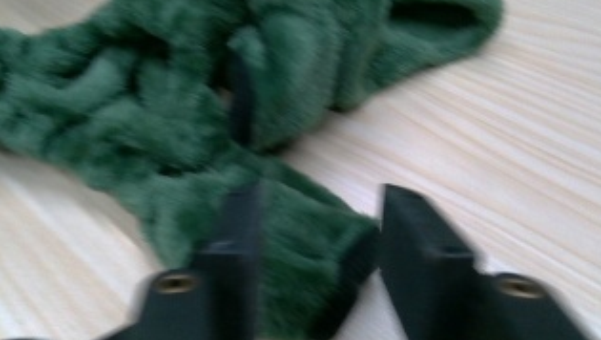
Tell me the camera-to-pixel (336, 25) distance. 17.1 cm
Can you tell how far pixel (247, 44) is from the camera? 16.6 cm
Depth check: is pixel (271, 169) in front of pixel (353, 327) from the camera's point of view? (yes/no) No
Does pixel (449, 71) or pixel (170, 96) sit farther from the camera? Pixel (449, 71)
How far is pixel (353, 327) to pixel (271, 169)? 6.8 cm
